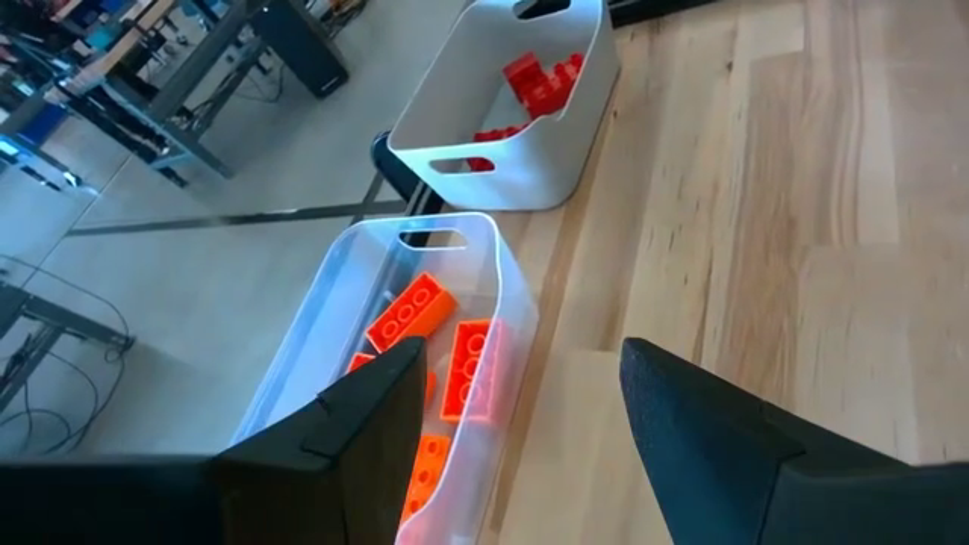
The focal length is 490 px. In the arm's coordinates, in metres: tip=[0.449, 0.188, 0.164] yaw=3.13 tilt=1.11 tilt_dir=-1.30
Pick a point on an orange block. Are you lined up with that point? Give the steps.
Orange block: pixel (418, 311)
Spot straight below the gripper: (692, 524)
Gap right in the picture: about -0.150 m
Gap up in the picture: about 0.153 m
Picture right, in the arm's axes = (cos(yaw), sin(yaw)) = (cos(3.13), sin(3.13)) = (-1.000, 0.012)
Picture up, in the arm's axes = (-sin(yaw), cos(yaw)) = (-0.012, -1.000)
Move = gap right * picture right + gap up * picture up = -0.150 * (-1.000, 0.012) + 0.153 * (-0.012, -1.000) = (0.148, -0.155) m
Target = tip + move = (0.449, 0.188) + (0.148, -0.155) = (0.597, 0.033) m
Distance to move = sqrt(0.148^2 + (-0.155)^2) = 0.214 m
Lined up (within 0.02 m)? 0.214 >= 0.02, so no
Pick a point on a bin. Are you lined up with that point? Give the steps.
Bin: pixel (462, 103)
Spot straight below the gripper: (692, 524)
Gap right in the picture: about -0.105 m
Gap up in the picture: about 0.358 m
Picture right, in the arm's axes = (cos(yaw), sin(yaw)) = (cos(3.13), sin(3.13)) = (-1.000, 0.012)
Picture up, in the arm's axes = (-sin(yaw), cos(yaw)) = (-0.012, -1.000)
Move = gap right * picture right + gap up * picture up = -0.105 * (-1.000, 0.012) + 0.358 * (-0.012, -1.000) = (0.101, -0.359) m
Target = tip + move = (0.449, 0.188) + (0.101, -0.359) = (0.550, -0.171) m
Distance to move = sqrt(0.101^2 + (-0.359)^2) = 0.373 m
Lined up (within 0.02 m)? 0.373 >= 0.02, so no
